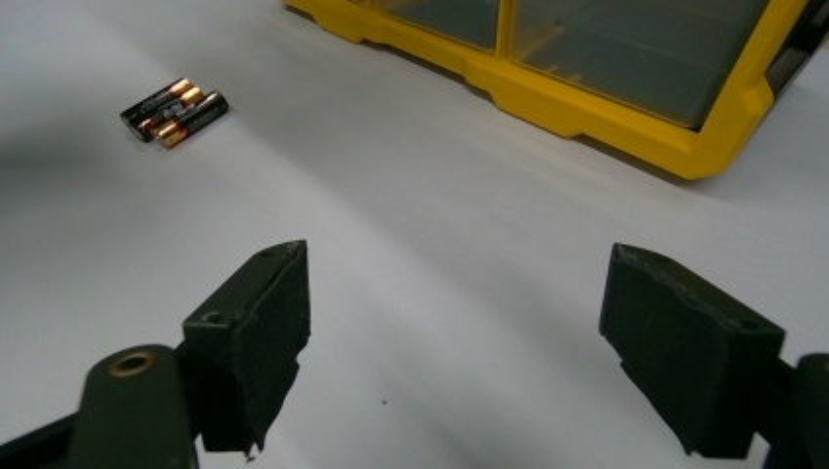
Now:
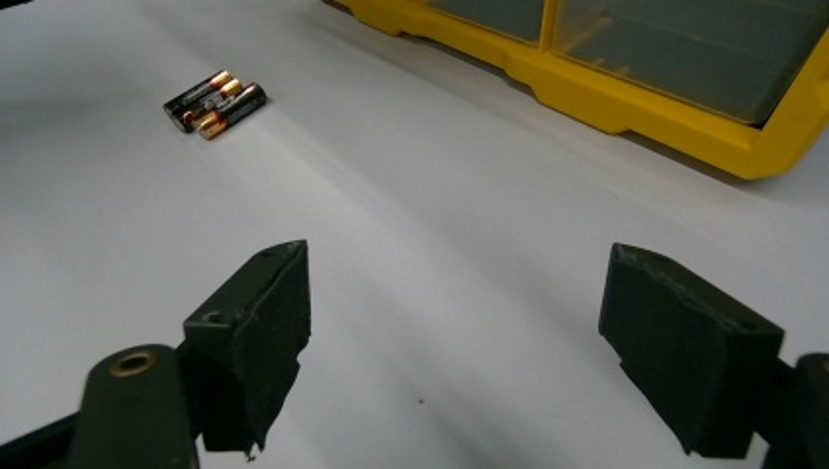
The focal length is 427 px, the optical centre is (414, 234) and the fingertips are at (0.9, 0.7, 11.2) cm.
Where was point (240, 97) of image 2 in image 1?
[201, 105]
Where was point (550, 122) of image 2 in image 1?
[508, 127]
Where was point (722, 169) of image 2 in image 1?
[667, 170]
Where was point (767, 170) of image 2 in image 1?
[706, 171]
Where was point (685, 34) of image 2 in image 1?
[629, 43]
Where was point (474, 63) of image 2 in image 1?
[435, 70]
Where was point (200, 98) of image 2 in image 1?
[159, 106]
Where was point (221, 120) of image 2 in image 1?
[182, 128]
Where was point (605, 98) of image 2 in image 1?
[559, 104]
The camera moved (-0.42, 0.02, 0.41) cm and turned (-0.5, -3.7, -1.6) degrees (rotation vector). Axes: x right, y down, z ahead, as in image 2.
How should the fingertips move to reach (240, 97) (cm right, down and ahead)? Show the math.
Match in image 1: (201, 105)
Lens distortion: small
Corrected for the turn = (201, 105) rotated by (0.5, 3.7, 1.6) degrees = (237, 99)
Shift in x = 237 - 240 = -3 px, too small to triangulate
Depth by eye ≈ 27.6 cm
Right of the camera = (x - centre x) × depth / focal length = (240 - 414) × 27.6 / 427 = -11.2 cm
Down from the camera = (y - centre y) × depth / focal length = (97 - 234) × 27.6 / 427 = -8.9 cm
Offset = (right, down, depth) - fingertips = (-11.2, -8.9, 27.6) - (0.9, 0.7, 11.2) = (-12.1, -9.6, 16.4) cm
If I closed now, would that point be between the fingertips? no
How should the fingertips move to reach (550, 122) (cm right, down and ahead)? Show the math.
Match in image 1: (508, 127)
Lens distortion: small
Corrected for the turn = (508, 127) rotated by (0.5, 3.7, 1.6) degrees = (541, 124)
Shift in x = 541 - 550 = -9 px, too small to triangulate
Depth by eye ≈ 24.6 cm
Right of the camera = (x - centre x) × depth / focal length = (550 - 414) × 24.6 / 427 = 7.8 cm
Down from the camera = (y - centre y) × depth / focal length = (122 - 234) × 24.6 / 427 = -6.5 cm
Offset = (right, down, depth) - fingertips = (7.8, -6.5, 24.6) - (0.9, 0.7, 11.2) = (6.9, -7.2, 13.4) cm
If I closed now, would that point be between the fingertips? no
